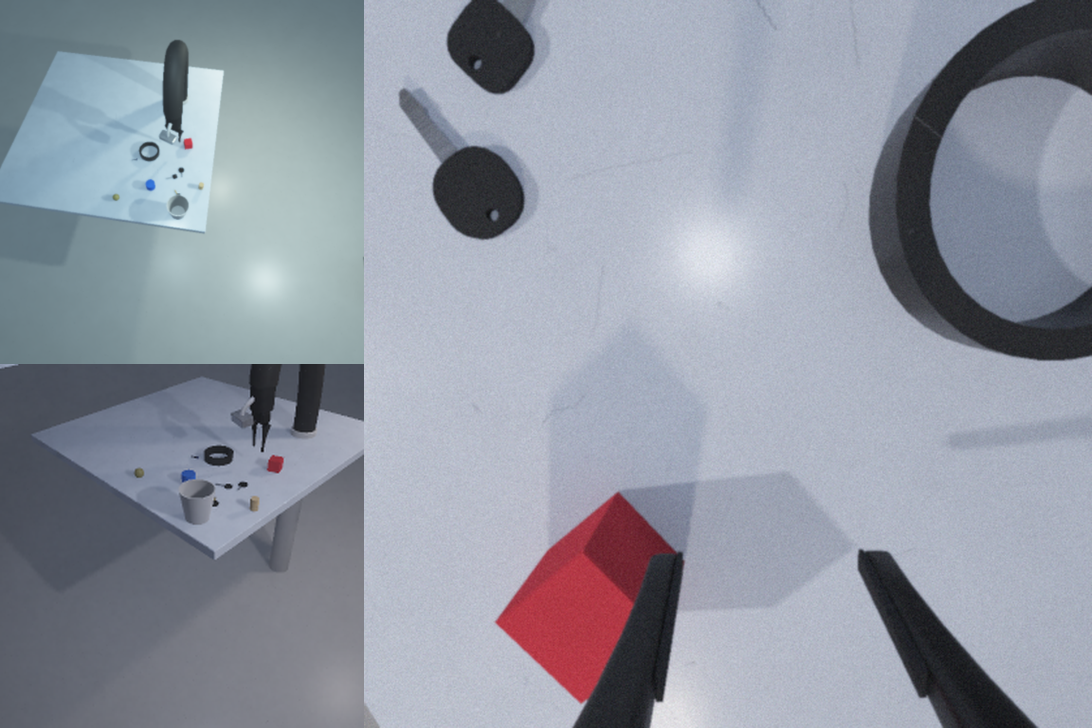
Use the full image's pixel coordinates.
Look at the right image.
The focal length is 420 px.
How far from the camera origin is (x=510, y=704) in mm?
173

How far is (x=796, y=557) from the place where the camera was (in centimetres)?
15.9

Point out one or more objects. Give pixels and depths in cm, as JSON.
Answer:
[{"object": "cube", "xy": [583, 595], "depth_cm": 12.2}, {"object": "key", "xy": [468, 180], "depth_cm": 13.6}]

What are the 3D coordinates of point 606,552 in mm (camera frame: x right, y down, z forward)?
(-37, 56, 127)

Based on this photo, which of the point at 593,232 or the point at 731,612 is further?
the point at 731,612

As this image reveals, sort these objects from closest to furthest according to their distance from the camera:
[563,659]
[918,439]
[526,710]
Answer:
[563,659] < [918,439] < [526,710]

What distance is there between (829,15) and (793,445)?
138 millimetres

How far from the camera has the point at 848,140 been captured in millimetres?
135

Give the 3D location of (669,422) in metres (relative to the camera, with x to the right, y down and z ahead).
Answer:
(-0.021, 0.021, 0.152)

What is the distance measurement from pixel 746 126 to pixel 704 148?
0.050ft

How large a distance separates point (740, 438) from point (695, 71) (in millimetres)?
120

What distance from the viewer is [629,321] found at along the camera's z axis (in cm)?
14.6

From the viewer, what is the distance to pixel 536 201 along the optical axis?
0.140 meters

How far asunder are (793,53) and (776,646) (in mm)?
210

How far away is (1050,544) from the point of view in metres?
0.157

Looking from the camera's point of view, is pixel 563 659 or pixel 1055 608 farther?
pixel 1055 608

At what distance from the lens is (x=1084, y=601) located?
0.160m

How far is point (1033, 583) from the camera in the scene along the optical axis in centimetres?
15.9
